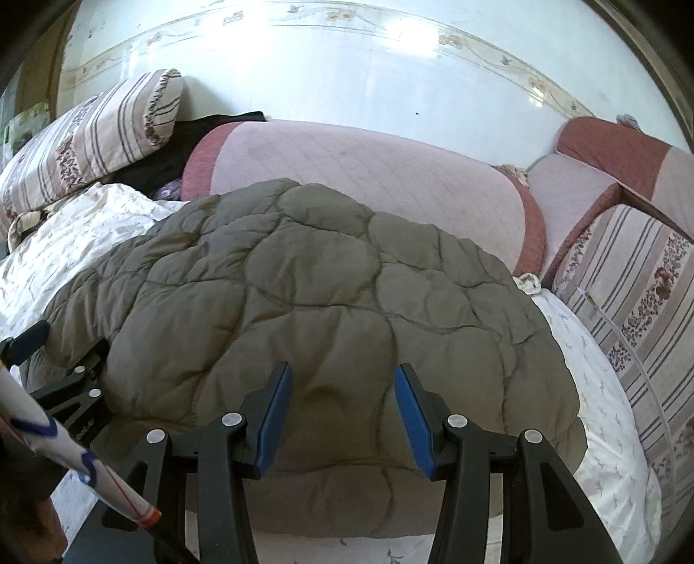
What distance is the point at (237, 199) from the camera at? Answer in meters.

0.253 m

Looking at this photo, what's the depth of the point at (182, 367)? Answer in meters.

0.126 m

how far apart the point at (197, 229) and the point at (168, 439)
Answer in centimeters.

23.9 cm

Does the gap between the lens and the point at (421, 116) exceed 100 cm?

no

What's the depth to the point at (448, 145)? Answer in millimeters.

611 mm

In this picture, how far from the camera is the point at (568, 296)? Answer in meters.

0.433 m

